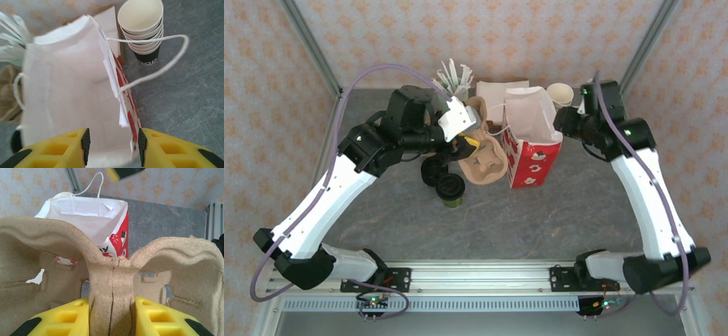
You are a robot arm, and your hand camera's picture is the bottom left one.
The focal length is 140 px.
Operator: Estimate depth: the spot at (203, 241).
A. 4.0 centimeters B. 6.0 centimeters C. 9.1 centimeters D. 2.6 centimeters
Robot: C
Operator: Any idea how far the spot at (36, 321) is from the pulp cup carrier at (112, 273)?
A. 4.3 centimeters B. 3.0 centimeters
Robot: A
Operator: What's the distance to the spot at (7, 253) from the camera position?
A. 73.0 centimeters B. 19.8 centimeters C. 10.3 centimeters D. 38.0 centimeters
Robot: C
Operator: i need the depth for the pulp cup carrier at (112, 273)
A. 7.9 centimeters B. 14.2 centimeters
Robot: A
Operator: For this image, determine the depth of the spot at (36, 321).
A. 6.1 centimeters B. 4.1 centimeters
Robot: A
